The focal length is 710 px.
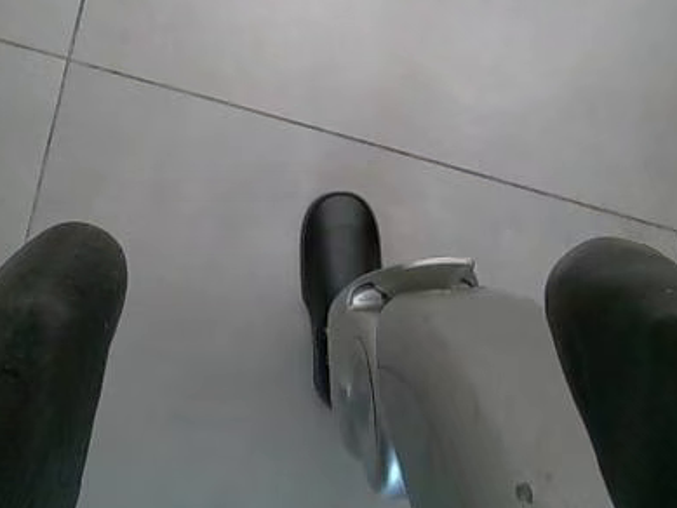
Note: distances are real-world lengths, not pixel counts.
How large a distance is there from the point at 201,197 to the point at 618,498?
54.2 centimetres

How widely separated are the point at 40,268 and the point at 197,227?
530 millimetres

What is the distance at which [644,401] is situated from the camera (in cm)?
8.0

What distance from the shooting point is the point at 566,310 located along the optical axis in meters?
0.099

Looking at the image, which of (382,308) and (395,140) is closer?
(382,308)

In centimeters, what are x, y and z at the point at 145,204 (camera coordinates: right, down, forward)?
(-16.7, -4.3, 60.1)

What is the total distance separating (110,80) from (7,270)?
21.46 inches

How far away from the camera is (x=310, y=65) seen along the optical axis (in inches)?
23.31

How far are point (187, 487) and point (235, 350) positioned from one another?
13.7 cm

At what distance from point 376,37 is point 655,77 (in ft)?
0.784

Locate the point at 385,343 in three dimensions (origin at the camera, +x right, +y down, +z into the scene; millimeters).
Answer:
(19, 37, 297)

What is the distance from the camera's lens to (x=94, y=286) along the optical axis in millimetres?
88

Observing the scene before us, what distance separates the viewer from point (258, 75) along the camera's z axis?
0.591 metres

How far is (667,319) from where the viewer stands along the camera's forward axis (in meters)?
0.080

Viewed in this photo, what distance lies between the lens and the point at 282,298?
618mm

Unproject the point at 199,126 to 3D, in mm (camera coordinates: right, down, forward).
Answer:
(-118, -109, 594)

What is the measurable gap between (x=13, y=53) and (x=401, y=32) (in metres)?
0.324

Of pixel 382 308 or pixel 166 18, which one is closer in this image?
pixel 382 308

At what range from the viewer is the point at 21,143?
0.579m

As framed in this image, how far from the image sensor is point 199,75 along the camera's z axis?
1.930ft

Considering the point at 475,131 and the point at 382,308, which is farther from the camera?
the point at 475,131
